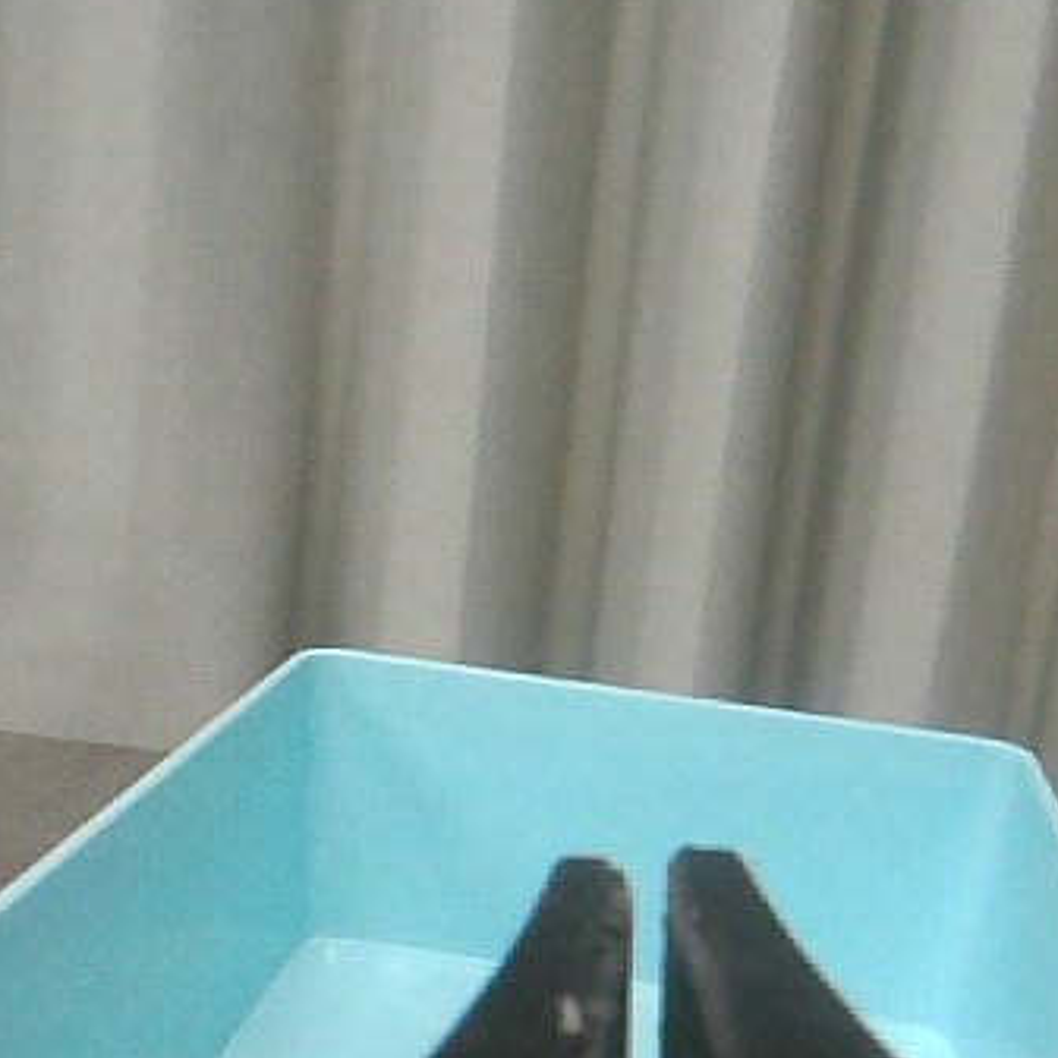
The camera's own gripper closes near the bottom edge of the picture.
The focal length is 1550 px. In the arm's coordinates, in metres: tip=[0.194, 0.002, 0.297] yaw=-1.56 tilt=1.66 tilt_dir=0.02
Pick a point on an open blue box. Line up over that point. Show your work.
Open blue box: at (958, 914)
Where the gripper would land: below the picture
Gap right in the picture ≈ 0.136 m
Gap up in the picture ≈ 0.349 m
Picture right, in the arm's axes = (cos(yaw), sin(yaw)) = (cos(-1.56), sin(-1.56)) = (0.011, -1.000)
Picture up, in the arm's axes = (-sin(yaw), cos(yaw)) = (1.000, 0.011)
Move = gap right · picture right + gap up · picture up = 0.136 · (0.011, -1.000) + 0.349 · (1.000, 0.011) = (0.350, -0.132) m
Target = tip + move = (0.194, 0.002) + (0.350, -0.132) = (0.544, -0.130) m
Length of the move = √(0.350² + (-0.132)²) = 0.374 m
Lined up to begin with (within 0.02 m)? 0.374 ≥ 0.02, so no
